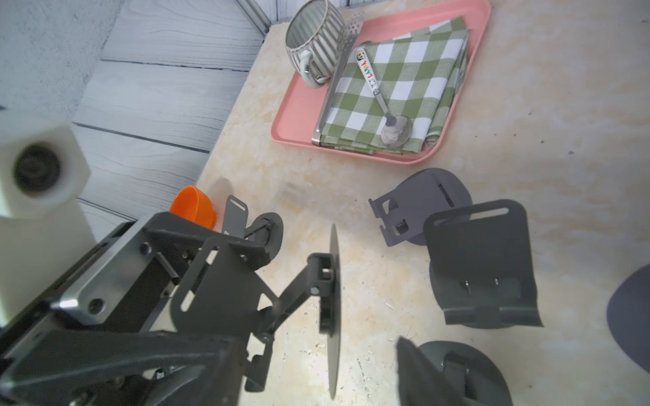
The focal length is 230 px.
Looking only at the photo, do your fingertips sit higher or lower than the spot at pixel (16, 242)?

lower

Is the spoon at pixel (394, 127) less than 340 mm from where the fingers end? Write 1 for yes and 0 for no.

1

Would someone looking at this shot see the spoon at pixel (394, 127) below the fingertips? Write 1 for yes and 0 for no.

0

